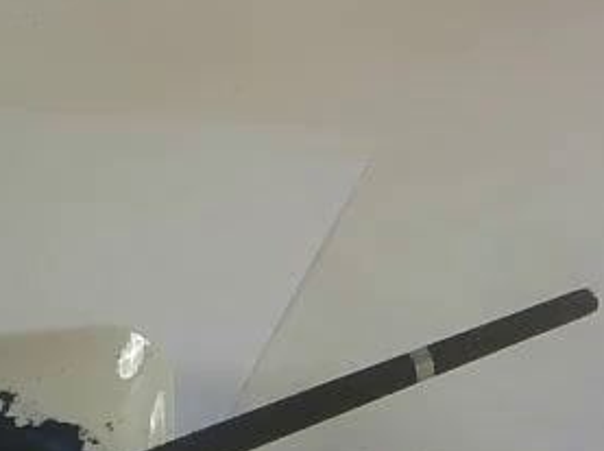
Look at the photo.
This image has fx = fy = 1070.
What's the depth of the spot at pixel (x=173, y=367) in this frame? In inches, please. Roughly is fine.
The depth at the spot at pixel (x=173, y=367) is 15 inches.
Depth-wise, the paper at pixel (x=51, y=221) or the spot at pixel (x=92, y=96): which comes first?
Of the two, the paper at pixel (x=51, y=221) and the spot at pixel (x=92, y=96), the one nearest the camera is the paper at pixel (x=51, y=221).
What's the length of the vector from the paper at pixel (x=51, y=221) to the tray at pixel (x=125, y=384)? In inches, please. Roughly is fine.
The estimated distance from the tray at pixel (x=125, y=384) to the paper at pixel (x=51, y=221) is 6 inches.
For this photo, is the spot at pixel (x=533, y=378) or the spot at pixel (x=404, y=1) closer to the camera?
In the depth comparison of the spot at pixel (x=533, y=378) and the spot at pixel (x=404, y=1), the closer one is the spot at pixel (x=533, y=378).
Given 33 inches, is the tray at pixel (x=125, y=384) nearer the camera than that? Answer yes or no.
Yes.
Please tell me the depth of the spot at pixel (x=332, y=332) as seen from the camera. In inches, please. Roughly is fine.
The z-distance from the camera to the spot at pixel (x=332, y=332) is 15 inches.
